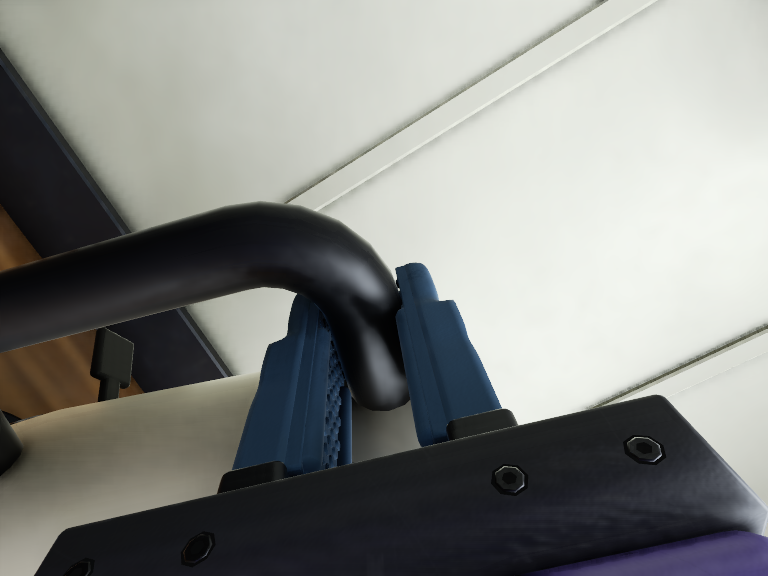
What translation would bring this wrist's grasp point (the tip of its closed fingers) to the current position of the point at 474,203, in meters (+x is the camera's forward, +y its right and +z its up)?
(0.212, 0.081, 0.079)

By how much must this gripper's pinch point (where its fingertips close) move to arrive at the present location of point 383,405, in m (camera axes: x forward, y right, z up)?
(-0.017, 0.005, -0.029)

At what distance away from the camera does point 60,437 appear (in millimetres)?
157

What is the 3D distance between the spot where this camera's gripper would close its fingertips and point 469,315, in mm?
249

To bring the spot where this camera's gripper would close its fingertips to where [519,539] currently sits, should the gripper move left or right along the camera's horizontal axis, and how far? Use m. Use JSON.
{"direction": "right", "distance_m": 0.021}

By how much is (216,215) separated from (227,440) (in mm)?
73

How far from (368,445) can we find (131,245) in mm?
86

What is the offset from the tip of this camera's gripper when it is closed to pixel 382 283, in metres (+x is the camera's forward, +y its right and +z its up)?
(-0.032, 0.005, 0.009)

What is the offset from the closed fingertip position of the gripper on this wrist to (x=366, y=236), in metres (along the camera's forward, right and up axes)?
(0.223, -0.010, 0.052)

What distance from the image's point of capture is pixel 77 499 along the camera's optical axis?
133 mm

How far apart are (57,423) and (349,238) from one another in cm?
14.3

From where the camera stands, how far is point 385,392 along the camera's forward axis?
0.13m

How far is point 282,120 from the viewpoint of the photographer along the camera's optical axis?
35.7 cm

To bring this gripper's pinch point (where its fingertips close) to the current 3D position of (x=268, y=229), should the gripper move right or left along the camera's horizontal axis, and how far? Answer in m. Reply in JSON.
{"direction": "left", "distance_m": 0.024}

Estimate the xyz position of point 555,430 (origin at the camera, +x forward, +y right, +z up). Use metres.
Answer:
(0.062, 0.025, -0.020)

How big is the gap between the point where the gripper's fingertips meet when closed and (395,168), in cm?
23.5

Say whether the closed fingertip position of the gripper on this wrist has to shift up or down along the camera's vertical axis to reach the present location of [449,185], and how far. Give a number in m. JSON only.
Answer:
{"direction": "up", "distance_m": 0.093}

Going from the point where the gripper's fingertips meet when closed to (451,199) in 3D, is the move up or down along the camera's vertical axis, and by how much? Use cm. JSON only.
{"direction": "up", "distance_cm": 8.2}

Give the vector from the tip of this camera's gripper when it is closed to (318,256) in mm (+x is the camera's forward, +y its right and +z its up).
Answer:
(-41, -11, 16)

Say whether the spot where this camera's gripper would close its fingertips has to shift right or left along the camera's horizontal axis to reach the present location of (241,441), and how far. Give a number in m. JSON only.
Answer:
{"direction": "left", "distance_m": 0.024}
